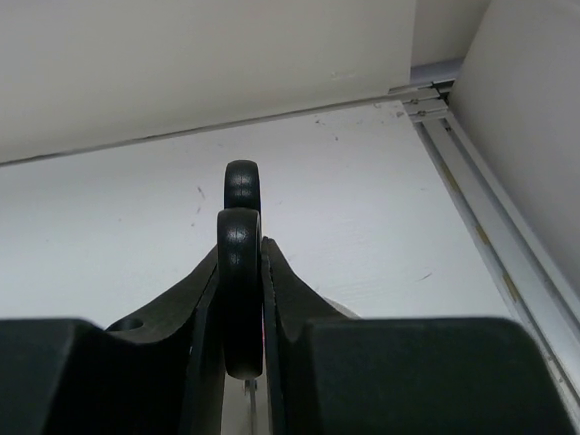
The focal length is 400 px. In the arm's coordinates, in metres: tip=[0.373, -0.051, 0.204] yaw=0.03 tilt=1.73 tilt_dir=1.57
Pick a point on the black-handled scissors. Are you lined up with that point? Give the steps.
Black-handled scissors: pixel (240, 187)
Spot straight below the gripper: (304, 426)
Offset right in the image: about 0.007 m (measured in the arm's xy plane; from this camera angle, the point appears left of the landing spot)
Offset up in the image: about -0.013 m (measured in the arm's xy plane; from this camera angle, the point appears above the landing spot)
Image right, in the arm's axes = (cos(yaw), sin(yaw)) = (cos(0.03), sin(0.03)) = (1.000, 0.030)
Image up, in the arm's axes = (-sin(yaw), cos(yaw)) = (-0.030, 1.000)
Move = offset right * image right + offset up * image up = 0.007 * (1.000, 0.030) + (-0.013) * (-0.030, 1.000) = (0.007, -0.013) m
Target = tip + move = (0.373, -0.051) + (0.007, -0.013) = (0.380, -0.064) m
Length of the move = sqrt(0.007^2 + (-0.013)^2) = 0.015 m
Lined up (within 0.02 m)? 0.015 < 0.02, so yes
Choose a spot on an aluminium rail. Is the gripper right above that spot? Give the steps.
Aluminium rail: pixel (481, 217)
Spot straight below the gripper: (304, 426)
Offset right in the image: about 0.185 m
Offset up in the image: about 0.172 m
Image right, in the arm's axes = (cos(yaw), sin(yaw)) = (cos(0.03), sin(0.03)) = (1.000, 0.030)
Image up, in the arm's axes = (-sin(yaw), cos(yaw)) = (-0.030, 1.000)
Move = offset right * image right + offset up * image up = 0.185 * (1.000, 0.030) + 0.172 * (-0.030, 1.000) = (0.180, 0.178) m
Target = tip + move = (0.373, -0.051) + (0.180, 0.178) = (0.553, 0.127) m
Length of the move = sqrt(0.180^2 + 0.178^2) = 0.253 m
Lined up (within 0.02 m)? 0.253 >= 0.02, so no
